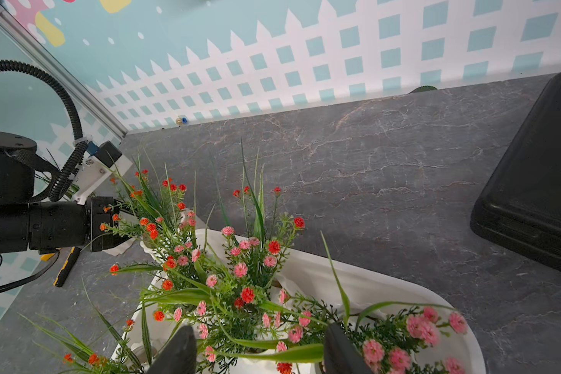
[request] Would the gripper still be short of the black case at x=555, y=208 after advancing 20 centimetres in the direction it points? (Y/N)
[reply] N
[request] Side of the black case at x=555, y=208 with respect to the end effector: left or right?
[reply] Right
